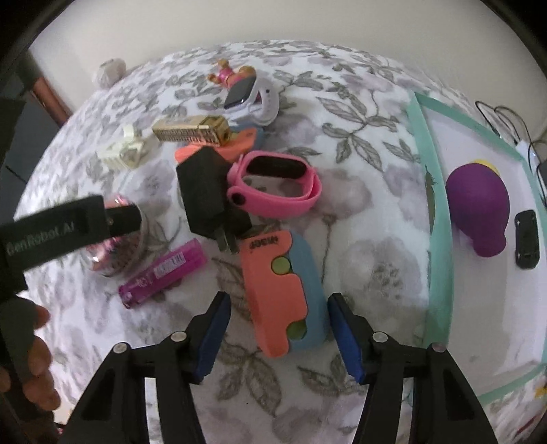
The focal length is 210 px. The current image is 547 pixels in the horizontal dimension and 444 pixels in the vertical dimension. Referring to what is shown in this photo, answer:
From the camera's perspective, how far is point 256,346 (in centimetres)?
11.7

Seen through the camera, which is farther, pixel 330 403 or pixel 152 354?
pixel 330 403

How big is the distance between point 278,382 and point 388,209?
14.0 cm

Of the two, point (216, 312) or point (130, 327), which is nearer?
point (216, 312)

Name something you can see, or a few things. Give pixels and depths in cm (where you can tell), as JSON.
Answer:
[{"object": "black plug", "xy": [209, 195], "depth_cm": 11.1}, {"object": "pink watch band", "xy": [275, 184]}, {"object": "coral-and-blue toy", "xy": [285, 294], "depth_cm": 10.6}]

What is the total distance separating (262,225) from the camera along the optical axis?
0.468 feet

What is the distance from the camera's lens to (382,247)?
0.427 feet

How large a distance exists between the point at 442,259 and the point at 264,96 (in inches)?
8.20

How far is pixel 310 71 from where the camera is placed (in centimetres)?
21.1

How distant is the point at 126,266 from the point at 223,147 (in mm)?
119

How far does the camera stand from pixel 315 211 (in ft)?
0.470

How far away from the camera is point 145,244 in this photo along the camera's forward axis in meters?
0.147

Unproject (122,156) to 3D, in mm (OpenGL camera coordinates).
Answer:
(-155, 85, -157)

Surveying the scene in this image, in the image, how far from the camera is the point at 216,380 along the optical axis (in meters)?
0.111

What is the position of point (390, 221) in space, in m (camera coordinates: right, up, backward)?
(0.081, 0.014, -0.135)

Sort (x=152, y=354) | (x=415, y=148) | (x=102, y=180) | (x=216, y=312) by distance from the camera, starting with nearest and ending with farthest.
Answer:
1. (x=152, y=354)
2. (x=216, y=312)
3. (x=415, y=148)
4. (x=102, y=180)

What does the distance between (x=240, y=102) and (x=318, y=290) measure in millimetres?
150

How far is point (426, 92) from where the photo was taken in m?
0.188
